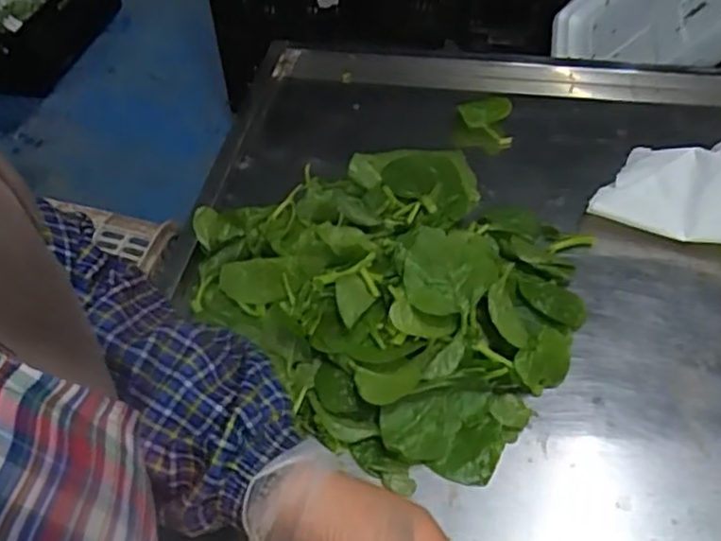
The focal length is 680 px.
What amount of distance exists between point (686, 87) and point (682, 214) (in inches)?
8.84

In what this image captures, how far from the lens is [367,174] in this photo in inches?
24.84

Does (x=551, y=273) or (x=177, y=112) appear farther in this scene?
(x=177, y=112)

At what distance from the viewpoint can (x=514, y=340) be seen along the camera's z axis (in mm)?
527

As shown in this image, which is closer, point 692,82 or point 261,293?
point 261,293

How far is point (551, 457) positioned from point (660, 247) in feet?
0.77

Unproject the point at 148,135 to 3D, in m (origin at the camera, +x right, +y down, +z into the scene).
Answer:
(-0.718, -0.457, 2.291)

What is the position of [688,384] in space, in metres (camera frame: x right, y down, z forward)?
(0.248, 0.086, 0.531)

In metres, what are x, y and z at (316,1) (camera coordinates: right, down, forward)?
(-0.109, -0.656, 1.667)

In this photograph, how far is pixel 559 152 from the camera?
705 millimetres

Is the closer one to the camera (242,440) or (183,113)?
(242,440)

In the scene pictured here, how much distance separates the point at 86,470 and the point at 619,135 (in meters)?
0.62

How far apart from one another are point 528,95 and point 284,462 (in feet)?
1.95

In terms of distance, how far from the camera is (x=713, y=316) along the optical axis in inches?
22.51

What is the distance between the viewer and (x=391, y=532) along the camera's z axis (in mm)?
356

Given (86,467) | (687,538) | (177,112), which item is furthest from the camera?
(177,112)

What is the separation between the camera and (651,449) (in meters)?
0.50

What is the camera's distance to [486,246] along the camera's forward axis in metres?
0.58

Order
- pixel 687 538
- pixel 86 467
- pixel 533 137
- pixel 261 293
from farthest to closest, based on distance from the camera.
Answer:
pixel 533 137, pixel 261 293, pixel 687 538, pixel 86 467

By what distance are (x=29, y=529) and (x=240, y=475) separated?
0.15 metres

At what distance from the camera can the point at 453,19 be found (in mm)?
1636

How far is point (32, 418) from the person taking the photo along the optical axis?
0.742ft

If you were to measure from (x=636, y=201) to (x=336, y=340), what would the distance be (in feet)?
0.98
